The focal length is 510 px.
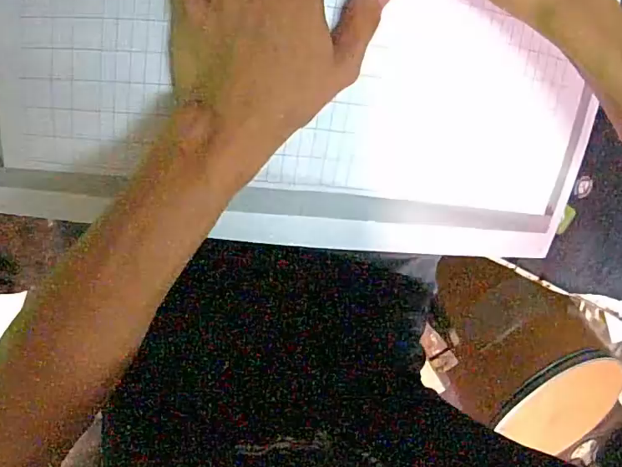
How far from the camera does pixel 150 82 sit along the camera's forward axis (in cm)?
28.0

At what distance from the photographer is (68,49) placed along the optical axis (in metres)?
0.260

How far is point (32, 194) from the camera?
0.307m

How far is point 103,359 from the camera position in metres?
0.243

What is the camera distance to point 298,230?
360mm

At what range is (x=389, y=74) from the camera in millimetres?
310

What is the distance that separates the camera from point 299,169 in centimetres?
32.8

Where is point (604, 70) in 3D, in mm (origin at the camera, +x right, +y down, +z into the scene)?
(170, -87, 245)

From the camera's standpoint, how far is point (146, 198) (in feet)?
0.833

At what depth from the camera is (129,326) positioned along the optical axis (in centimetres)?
25.3
